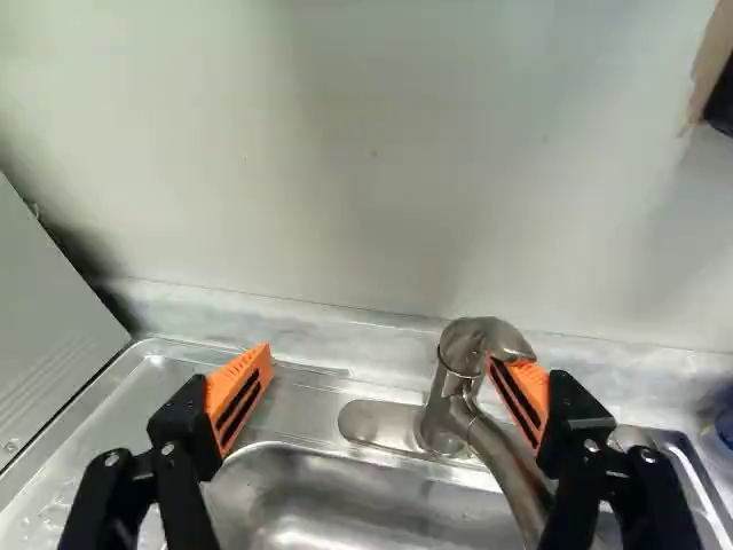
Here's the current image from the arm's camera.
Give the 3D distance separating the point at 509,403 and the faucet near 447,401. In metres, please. 0.111 meters
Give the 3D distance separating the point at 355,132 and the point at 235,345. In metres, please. 0.365 meters
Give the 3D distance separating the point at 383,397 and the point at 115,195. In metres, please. 0.434 meters
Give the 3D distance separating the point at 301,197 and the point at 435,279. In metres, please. 0.179 meters
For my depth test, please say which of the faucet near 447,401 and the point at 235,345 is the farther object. the point at 235,345
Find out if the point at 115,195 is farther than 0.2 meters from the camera yep
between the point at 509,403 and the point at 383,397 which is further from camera the point at 383,397
